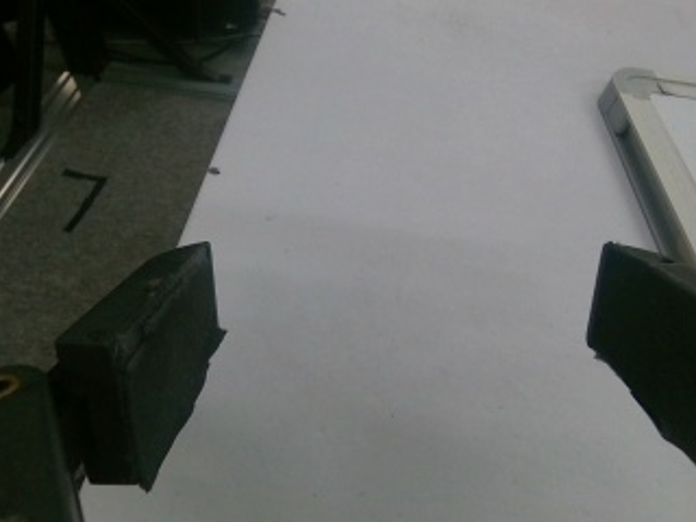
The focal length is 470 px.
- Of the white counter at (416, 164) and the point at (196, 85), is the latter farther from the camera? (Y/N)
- Y.
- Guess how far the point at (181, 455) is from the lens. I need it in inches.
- Somewhere near 5 inches.
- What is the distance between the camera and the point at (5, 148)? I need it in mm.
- About 1071 millimeters.
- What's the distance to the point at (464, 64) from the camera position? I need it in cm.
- Approximately 26 centimeters.
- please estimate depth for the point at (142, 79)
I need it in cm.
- Estimated at 129 centimeters.
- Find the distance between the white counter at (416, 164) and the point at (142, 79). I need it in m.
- It comes to 1.31 meters.
